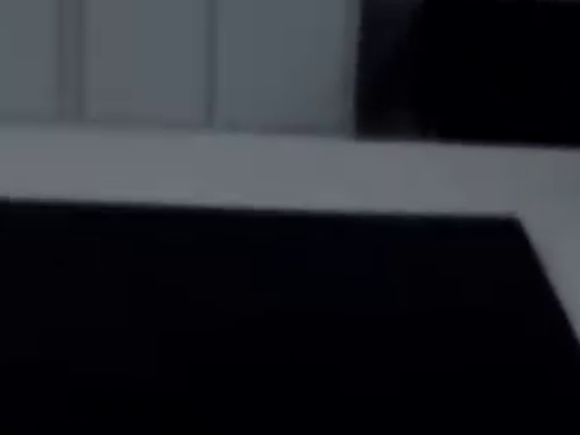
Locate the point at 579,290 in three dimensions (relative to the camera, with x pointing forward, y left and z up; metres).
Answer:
(0.805, -0.226, -0.058)

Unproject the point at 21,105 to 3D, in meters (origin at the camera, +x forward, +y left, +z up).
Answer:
(3.625, 0.952, 0.392)

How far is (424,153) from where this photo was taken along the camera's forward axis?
113.4cm

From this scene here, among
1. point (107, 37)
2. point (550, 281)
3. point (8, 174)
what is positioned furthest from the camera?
point (107, 37)

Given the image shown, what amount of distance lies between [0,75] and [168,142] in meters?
2.63

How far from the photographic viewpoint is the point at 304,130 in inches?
143.18

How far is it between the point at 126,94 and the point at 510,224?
9.336 feet

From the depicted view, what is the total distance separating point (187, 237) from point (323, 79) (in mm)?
2770

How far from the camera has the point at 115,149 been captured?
43.58 inches

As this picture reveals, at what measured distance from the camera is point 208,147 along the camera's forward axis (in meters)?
1.13

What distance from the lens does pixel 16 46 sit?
11.615 ft

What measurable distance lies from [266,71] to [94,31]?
607 mm

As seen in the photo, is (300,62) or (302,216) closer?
(302,216)

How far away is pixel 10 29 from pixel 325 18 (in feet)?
3.59

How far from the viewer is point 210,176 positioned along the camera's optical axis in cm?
103.4

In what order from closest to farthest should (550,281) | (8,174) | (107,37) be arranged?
(550,281) → (8,174) → (107,37)

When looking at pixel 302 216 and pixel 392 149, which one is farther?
pixel 392 149

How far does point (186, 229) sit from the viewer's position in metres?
0.86

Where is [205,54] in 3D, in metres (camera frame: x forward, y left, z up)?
(3.542, 0.288, 0.550)

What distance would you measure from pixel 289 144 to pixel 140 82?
8.264 feet

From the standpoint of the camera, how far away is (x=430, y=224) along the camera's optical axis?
88.6cm

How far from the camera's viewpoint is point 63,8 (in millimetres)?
3484

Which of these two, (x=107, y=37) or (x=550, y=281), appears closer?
(x=550, y=281)
